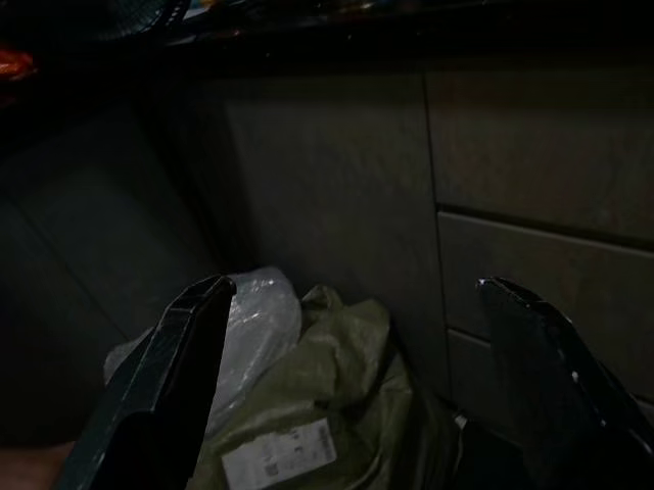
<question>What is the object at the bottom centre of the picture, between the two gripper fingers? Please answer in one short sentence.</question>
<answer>It is an olive-green sack.</answer>
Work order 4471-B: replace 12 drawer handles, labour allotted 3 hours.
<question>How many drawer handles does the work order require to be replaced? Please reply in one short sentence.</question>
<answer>The work order requires 12 drawer handles to be replaced.</answer>
<question>From the camera, how far is the sack @ <337, 408>?</question>
<answer>Approx. 54.4 cm</answer>
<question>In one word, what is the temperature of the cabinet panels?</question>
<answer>Unknown.</answer>
<question>Please estimate how far the surface at <236, 388> lies from the sack @ <337, 408>.</question>
<answer>Approx. 14.9 cm</answer>
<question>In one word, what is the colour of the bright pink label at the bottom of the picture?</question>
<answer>White.</answer>
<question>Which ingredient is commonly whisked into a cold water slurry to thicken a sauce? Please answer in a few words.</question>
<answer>Cornstarch, also called cornflour.</answer>
<question>Quick one: depth of the surface at <113, 351>?</question>
<answer>Approx. 66.0 cm</answer>
<question>What's the camera's distance to the surface at <236, 388>?</question>
<answer>Approx. 58.8 cm</answer>
